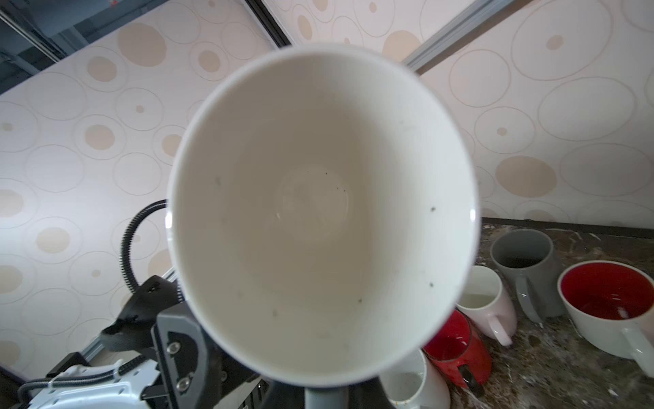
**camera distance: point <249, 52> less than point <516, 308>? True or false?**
False.

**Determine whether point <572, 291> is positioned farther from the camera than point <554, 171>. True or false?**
False.

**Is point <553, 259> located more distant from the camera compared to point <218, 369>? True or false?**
True.

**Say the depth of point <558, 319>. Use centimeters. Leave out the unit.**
35.9

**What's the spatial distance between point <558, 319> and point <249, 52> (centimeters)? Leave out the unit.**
92.8

